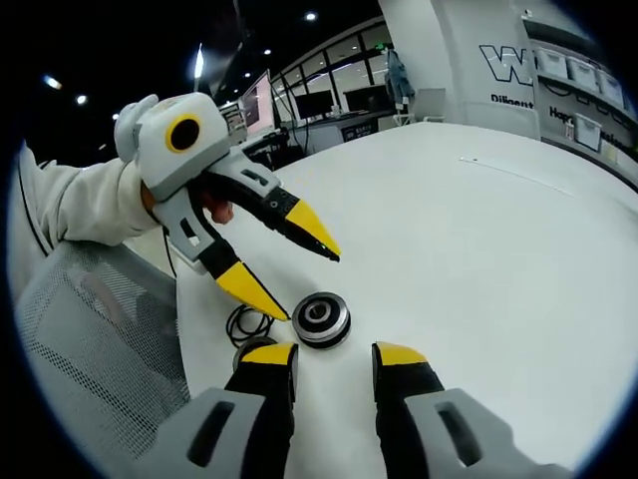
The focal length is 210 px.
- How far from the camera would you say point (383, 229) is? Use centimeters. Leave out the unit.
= 23.7
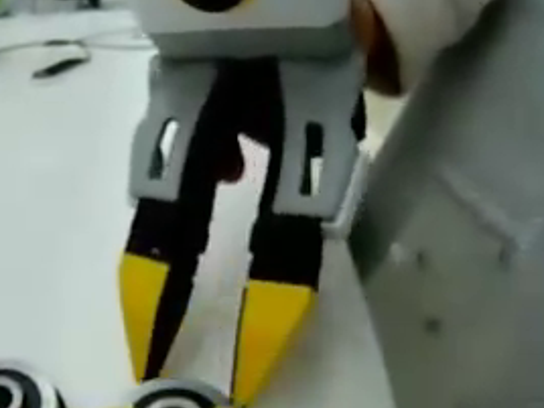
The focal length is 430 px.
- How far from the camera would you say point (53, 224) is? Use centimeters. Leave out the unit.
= 23.2
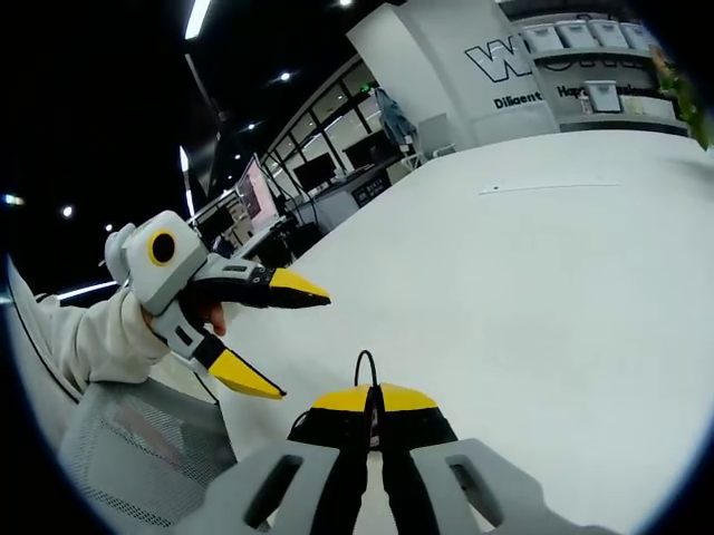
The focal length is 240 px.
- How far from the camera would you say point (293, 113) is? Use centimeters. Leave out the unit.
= 342.7
